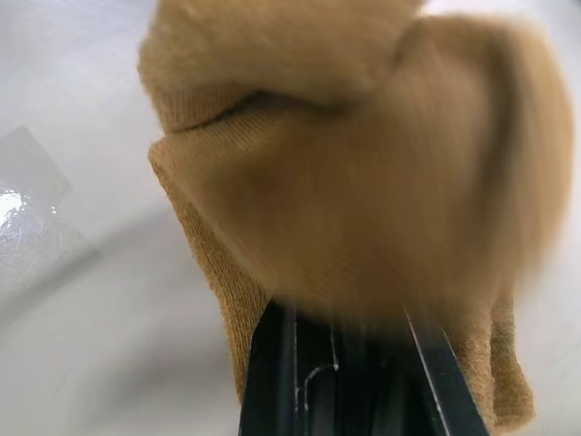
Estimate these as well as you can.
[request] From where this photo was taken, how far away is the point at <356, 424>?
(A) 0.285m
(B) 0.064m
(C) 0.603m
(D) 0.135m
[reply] (B)
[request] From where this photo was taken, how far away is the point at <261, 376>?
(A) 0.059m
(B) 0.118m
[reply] (A)
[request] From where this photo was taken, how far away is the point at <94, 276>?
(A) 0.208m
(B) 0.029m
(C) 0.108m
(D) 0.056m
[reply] (C)
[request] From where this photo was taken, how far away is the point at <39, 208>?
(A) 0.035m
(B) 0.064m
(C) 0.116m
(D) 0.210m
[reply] (C)
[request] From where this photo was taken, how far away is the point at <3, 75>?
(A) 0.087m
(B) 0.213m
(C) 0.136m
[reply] (C)
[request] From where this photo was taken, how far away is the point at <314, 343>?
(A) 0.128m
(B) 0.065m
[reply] (B)
